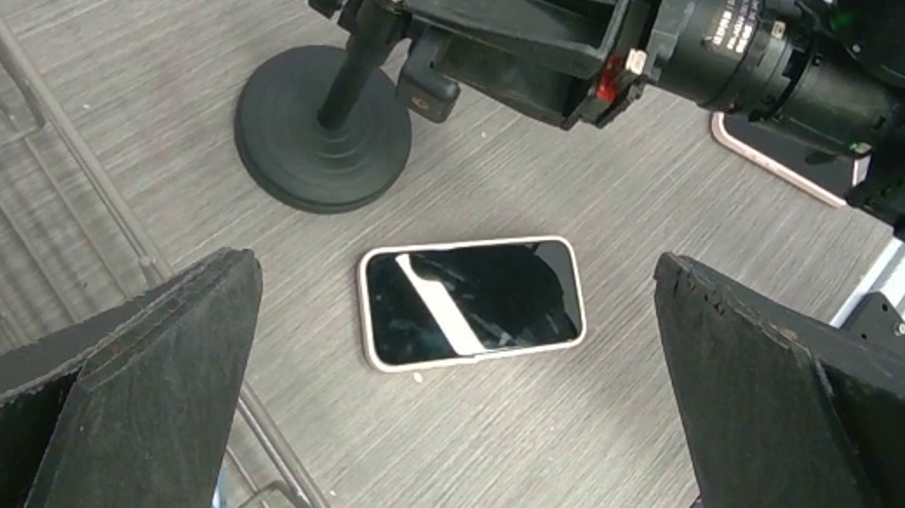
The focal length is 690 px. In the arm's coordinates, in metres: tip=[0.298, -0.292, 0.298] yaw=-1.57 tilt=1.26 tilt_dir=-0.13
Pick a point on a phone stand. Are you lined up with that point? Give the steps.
Phone stand: at (321, 120)
Going straight down, the gripper lands at: (288, 371)
Gap right in the image ≈ 0.003 m
Gap up in the image ≈ 0.145 m
Image right, in the arm's axes = (cos(yaw), sin(yaw)) = (cos(-1.57), sin(-1.57)) = (0.001, -1.000)
Image up, in the arm's axes = (-sin(yaw), cos(yaw)) = (1.000, 0.001)
Move = gap right × image right + gap up × image up = 0.003 × (0.001, -1.000) + 0.145 × (1.000, 0.001) = (0.145, -0.003) m
Target = tip + move = (0.298, -0.292) + (0.145, -0.003) = (0.443, -0.295) m
Distance to move = √(0.145² + (-0.003)²) = 0.145 m
Lined up (within 0.02 m)? 0.145 ≥ 0.02, so no
